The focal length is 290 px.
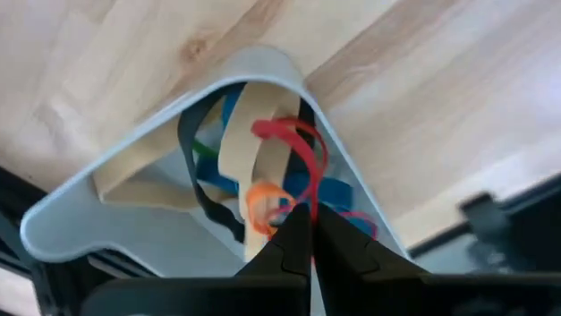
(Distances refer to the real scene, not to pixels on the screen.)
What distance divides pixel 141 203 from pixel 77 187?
3.9 cm

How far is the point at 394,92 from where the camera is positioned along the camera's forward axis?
17.3 centimetres

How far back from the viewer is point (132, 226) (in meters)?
0.17

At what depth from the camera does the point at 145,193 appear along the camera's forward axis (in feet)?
0.58

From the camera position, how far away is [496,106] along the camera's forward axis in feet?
0.59

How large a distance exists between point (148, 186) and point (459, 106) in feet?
0.66

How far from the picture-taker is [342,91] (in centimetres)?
17.2

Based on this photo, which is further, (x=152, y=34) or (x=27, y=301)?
(x=27, y=301)

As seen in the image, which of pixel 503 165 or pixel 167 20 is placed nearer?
pixel 167 20

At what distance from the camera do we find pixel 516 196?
22.5 centimetres

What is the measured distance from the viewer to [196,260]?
0.20 m

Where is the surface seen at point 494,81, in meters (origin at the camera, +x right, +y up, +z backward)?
(0.127, 0.046, -0.171)

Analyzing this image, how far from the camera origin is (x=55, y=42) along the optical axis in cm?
15.1

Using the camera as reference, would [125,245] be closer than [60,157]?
Yes

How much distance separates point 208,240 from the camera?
0.22 m

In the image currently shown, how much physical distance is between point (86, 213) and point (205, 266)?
0.09m

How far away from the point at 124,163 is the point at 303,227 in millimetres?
103

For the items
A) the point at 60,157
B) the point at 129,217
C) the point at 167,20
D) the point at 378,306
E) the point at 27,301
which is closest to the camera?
the point at 378,306

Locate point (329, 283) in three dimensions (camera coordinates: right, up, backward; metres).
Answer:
(0.013, -0.034, -0.078)

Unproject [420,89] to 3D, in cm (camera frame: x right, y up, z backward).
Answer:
(8.4, 4.1, -17.2)

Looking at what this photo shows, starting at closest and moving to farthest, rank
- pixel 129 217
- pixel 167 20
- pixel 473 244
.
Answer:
pixel 167 20 → pixel 129 217 → pixel 473 244

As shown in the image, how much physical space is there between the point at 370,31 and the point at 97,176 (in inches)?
6.32

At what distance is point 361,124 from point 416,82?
0.04 meters
